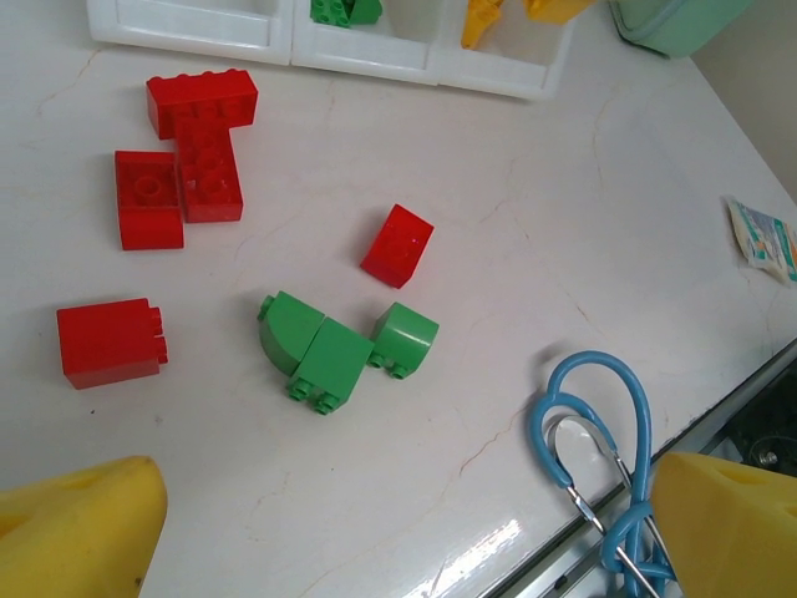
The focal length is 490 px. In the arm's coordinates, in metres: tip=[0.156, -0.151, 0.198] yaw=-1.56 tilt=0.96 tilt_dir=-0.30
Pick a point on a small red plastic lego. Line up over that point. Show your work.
Small red plastic lego: pixel (147, 199)
Going straight down, the gripper lands at: (263, 513)
Gap right in the image ≈ -0.083 m
Gap up in the image ≈ 0.157 m
Image right, in the arm's axes = (cos(yaw), sin(yaw)) = (cos(-1.56), sin(-1.56)) = (0.011, -1.000)
Image up, in the arm's axes = (-sin(yaw), cos(yaw)) = (1.000, 0.011)
Move = gap right × image right + gap up × image up = -0.083 × (0.011, -1.000) + 0.157 × (1.000, 0.011) = (0.156, 0.085) m
Goal = tip + move = (0.156, -0.151) + (0.156, 0.085) = (0.312, -0.066) m
Distance to move = √(0.156² + 0.085²) = 0.178 m
Already lined up (within 0.02 m)? 0.178 ≥ 0.02, so no
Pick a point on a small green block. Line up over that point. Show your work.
Small green block: pixel (402, 336)
Going straight down, the gripper lands at: (263, 513)
Gap right in the image ≈ 0.067 m
Gap up in the image ≈ 0.095 m
Image right, in the arm's axes = (cos(yaw), sin(yaw)) = (cos(-1.56), sin(-1.56)) = (0.011, -1.000)
Image up, in the arm's axes = (-sin(yaw), cos(yaw)) = (1.000, 0.011)
Move = gap right × image right + gap up × image up = 0.067 × (0.011, -1.000) + 0.095 × (1.000, 0.011) = (0.096, -0.066) m
Goal = tip + move = (0.156, -0.151) + (0.096, -0.066) = (0.252, -0.217) m
Distance to move = √(0.096² + (-0.066)²) = 0.116 m
Already lined up (within 0.02 m)? 0.116 ≥ 0.02, so no
